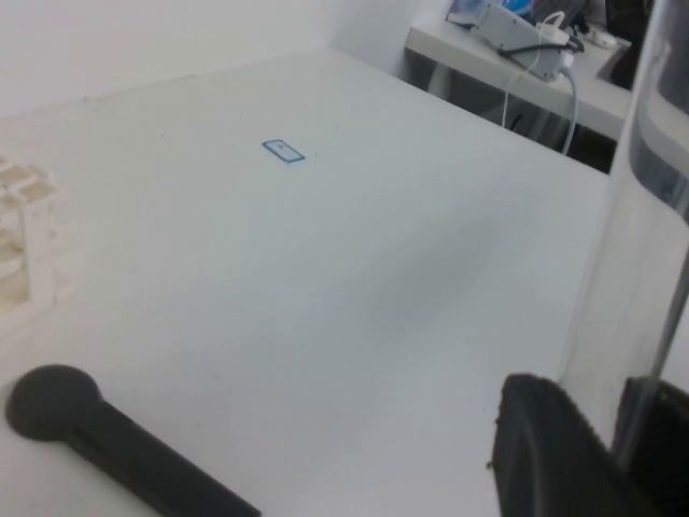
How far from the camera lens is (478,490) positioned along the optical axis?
34.9 centimetres

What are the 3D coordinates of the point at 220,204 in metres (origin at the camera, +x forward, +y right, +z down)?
(0.531, -0.103, -0.048)

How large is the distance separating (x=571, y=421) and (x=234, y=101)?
64.8 centimetres

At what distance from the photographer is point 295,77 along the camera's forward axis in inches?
31.01

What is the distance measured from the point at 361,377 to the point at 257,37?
19.27 inches

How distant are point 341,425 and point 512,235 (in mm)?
287

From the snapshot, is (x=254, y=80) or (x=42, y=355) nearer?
(x=42, y=355)

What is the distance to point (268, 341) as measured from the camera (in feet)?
1.358

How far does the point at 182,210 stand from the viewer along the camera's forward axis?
1.674ft

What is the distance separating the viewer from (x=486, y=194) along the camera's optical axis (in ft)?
2.103

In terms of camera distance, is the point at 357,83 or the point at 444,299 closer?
the point at 444,299

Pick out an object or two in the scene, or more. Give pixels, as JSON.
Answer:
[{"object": "rack", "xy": [28, 237]}, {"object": "tube", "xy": [635, 268]}]

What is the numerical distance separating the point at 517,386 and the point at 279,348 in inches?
12.26

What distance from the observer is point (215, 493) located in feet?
0.995

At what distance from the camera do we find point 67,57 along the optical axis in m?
0.579

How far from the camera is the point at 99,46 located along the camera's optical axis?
600mm

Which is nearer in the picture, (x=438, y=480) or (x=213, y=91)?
(x=438, y=480)

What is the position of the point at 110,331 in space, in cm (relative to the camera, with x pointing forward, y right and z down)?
(39.1, -14.0, 4.0)
